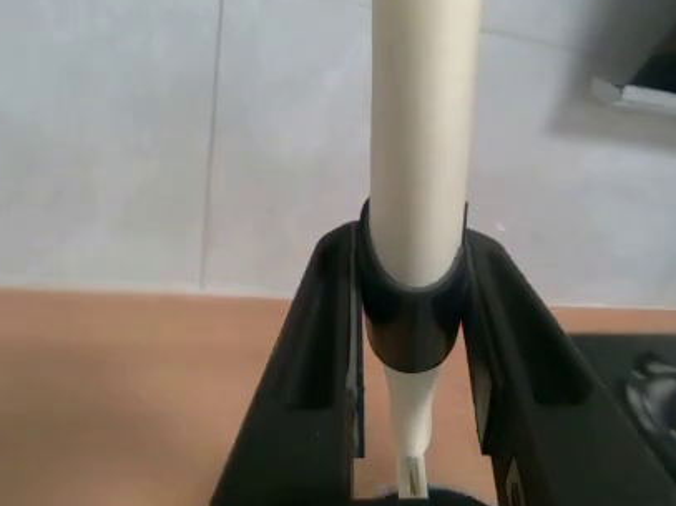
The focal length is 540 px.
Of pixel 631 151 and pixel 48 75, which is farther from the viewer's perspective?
pixel 631 151

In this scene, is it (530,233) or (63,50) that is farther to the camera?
(530,233)

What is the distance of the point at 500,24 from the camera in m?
0.593

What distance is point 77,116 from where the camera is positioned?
1.939 ft

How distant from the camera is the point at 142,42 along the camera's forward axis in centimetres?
55.6

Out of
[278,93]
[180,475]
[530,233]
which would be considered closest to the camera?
[180,475]

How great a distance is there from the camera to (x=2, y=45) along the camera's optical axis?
0.536 m

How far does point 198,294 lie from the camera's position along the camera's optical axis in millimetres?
718

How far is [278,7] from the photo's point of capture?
557 millimetres

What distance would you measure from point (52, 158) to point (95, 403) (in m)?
0.275

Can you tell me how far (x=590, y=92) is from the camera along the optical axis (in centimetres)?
64.4

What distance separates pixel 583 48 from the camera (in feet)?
2.003

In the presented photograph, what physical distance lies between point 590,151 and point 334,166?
0.342 metres

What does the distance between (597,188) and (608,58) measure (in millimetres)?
187

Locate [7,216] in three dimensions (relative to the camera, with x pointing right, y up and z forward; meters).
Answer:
(-0.386, 0.042, 0.648)

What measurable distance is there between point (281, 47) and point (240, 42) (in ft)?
0.141

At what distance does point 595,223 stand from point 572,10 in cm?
31.9

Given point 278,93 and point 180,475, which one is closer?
point 180,475

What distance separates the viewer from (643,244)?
0.809 m

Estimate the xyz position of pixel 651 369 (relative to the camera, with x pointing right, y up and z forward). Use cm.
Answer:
(42.9, -15.9, 70.3)

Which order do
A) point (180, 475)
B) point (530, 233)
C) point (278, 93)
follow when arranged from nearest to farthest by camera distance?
point (180, 475)
point (278, 93)
point (530, 233)

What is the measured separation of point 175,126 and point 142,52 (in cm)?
8.5

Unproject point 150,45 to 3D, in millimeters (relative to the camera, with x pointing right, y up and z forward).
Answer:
(-189, 210, 559)
